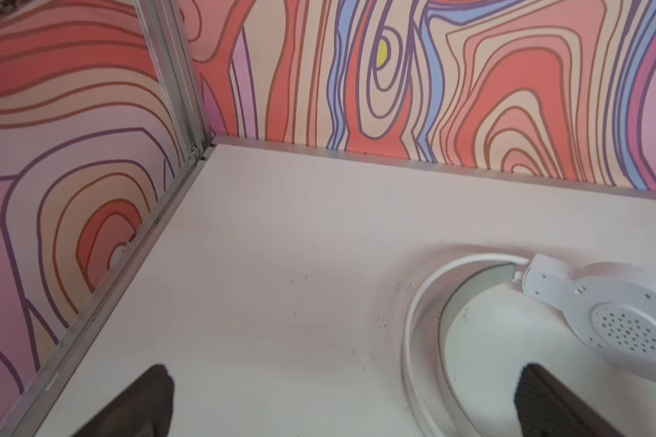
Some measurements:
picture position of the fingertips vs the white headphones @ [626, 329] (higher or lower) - lower
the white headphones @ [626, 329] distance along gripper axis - 14.0 centimeters
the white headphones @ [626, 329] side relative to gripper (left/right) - right
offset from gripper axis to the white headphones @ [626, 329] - 22.6 centimeters right, 13.5 centimeters down
